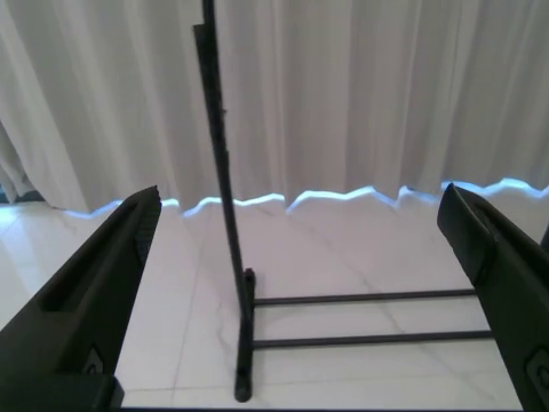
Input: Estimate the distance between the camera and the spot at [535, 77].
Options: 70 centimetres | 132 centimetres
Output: 132 centimetres
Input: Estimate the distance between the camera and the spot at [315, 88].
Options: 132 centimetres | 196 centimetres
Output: 132 centimetres
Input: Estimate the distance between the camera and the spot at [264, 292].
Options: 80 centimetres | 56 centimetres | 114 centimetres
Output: 114 centimetres
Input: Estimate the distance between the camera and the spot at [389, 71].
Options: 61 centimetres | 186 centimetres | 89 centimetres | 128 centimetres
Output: 128 centimetres
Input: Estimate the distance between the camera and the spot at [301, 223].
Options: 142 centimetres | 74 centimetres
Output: 142 centimetres
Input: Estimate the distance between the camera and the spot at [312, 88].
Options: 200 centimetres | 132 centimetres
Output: 132 centimetres
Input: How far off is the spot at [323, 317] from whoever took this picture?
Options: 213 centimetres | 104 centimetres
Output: 104 centimetres
